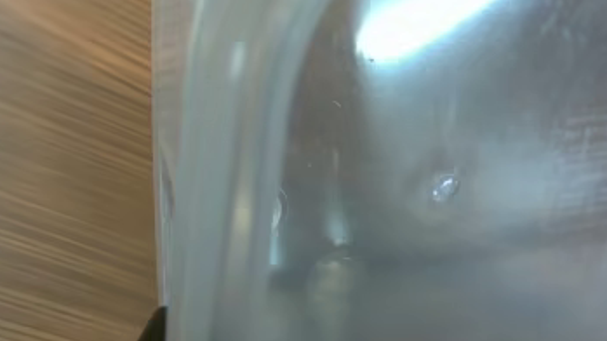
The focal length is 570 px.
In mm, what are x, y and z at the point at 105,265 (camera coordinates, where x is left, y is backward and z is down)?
(77, -213, 37)

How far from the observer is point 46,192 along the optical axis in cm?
19.9

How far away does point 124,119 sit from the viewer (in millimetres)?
202

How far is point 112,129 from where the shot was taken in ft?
0.662

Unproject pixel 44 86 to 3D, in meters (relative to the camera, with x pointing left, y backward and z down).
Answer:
(0.093, -0.189, -0.030)

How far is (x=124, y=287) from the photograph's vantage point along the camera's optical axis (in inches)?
8.59

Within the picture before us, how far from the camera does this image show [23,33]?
0.599ft

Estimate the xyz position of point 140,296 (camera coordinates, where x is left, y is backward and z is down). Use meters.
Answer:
(0.065, -0.222, 0.051)

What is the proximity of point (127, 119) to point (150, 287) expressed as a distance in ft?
0.227

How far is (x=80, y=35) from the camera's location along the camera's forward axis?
0.623 feet

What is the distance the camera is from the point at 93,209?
20.6cm

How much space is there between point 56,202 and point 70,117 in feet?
0.108

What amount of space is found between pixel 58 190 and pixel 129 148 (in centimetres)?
3.1

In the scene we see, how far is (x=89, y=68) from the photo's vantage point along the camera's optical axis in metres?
0.194

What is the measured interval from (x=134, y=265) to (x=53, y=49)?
0.089 m

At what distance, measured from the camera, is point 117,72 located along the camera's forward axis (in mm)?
198
